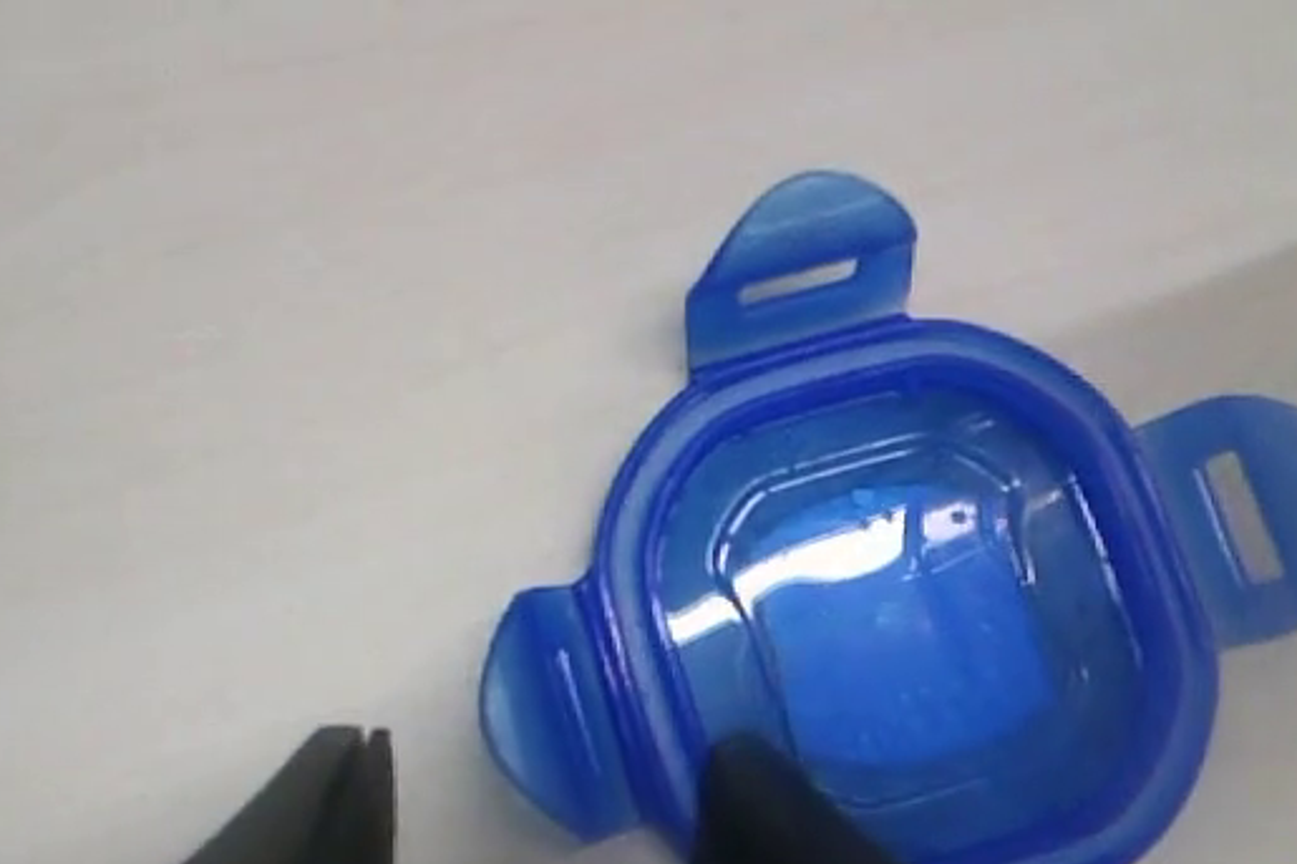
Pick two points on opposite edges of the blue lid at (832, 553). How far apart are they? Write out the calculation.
Physical size ≈ 8.7 cm
Edges: (621, 471), (1215, 703)
Size in the image = √((1215 - 621)² + (703 - 471)²) = 638 px
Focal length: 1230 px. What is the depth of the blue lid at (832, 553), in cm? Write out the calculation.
Depth = focal length × physical size / size in the image = 1230 × 8.7 / 638 = 16.8 cm
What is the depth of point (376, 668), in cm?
17.8
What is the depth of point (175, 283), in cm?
18.9
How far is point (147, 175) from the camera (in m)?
0.193
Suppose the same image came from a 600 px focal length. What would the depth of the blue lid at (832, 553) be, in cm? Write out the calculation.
Depth = focal length × physical size / size in the image = 600 × 8.7 / 638 = 8.2 cm
